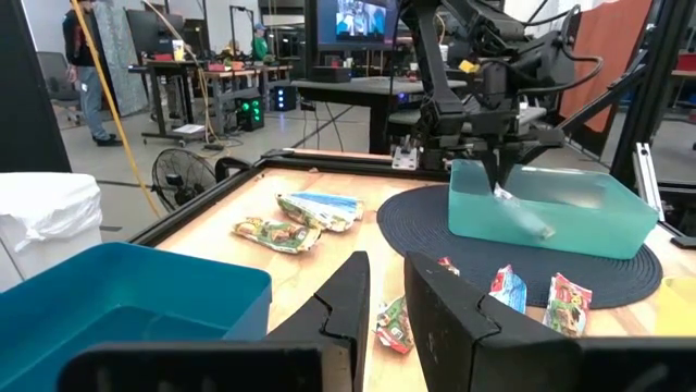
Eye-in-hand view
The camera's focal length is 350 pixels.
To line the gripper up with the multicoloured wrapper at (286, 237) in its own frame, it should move 9.6 centimetres to the left and 15.1 centimetres down.
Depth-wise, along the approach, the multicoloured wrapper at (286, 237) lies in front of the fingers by 32.4 centimetres.
